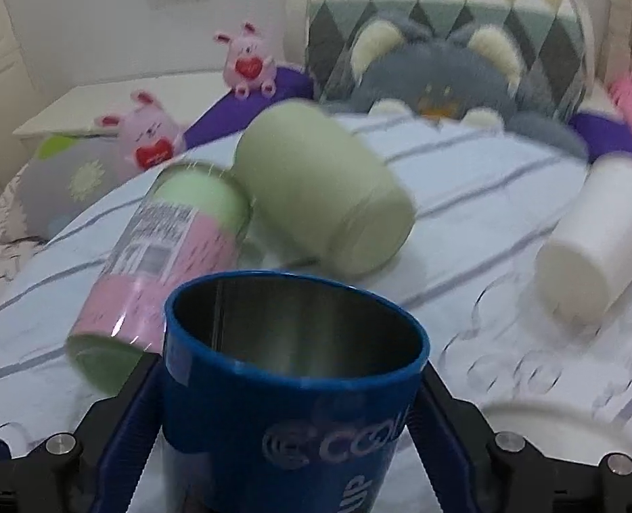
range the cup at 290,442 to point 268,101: 0.80 m
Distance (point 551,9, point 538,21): 0.06 m
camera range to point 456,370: 0.20 m
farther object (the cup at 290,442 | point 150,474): Point 150,474
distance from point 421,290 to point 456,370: 0.05 m
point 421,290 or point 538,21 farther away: Point 538,21
